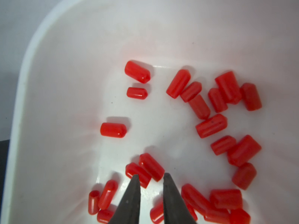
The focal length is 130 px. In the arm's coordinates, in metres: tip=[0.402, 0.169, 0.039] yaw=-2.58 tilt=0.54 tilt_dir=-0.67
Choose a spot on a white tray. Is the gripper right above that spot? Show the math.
White tray: pixel (30, 77)
Spot straight below the gripper: (153, 173)
Gap right in the picture ≈ -0.056 m
Gap up in the picture ≈ 0.063 m
Picture right, in the arm's axes = (cos(yaw), sin(yaw)) = (cos(-2.58), sin(-2.58)) = (-0.846, -0.533)
Picture up, in the arm's axes = (-sin(yaw), cos(yaw)) = (0.533, -0.846)
Move = gap right × picture right + gap up × picture up = -0.056 × (-0.846, -0.533) + 0.063 × (0.533, -0.846) = (0.081, -0.023) m
Target = tip + move = (0.402, 0.169) + (0.081, -0.023) = (0.483, 0.146) m
Length of the move = √(0.081² + (-0.023)²) = 0.084 m
Lined up (within 0.02 m)? 0.084 ≥ 0.02, so no
